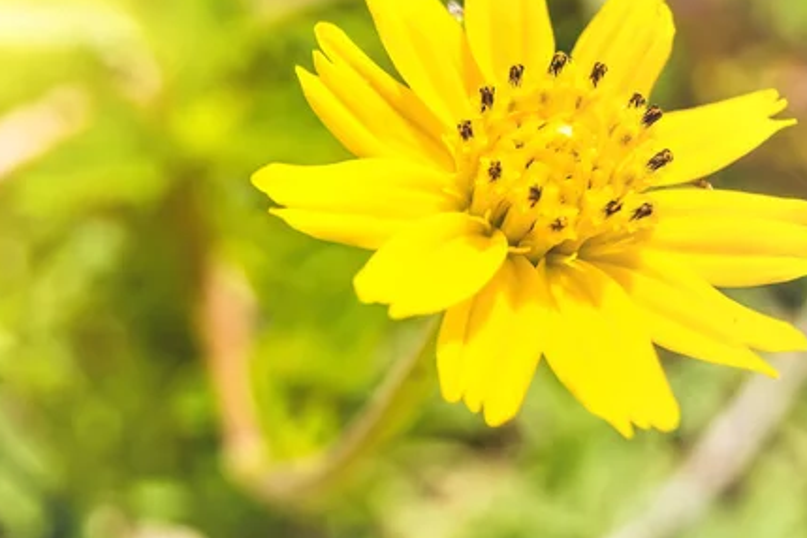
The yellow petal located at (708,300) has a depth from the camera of 7.7 cm.
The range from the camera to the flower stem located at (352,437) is 9.8 cm.
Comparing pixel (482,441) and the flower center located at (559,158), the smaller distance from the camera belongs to the flower center located at (559,158).
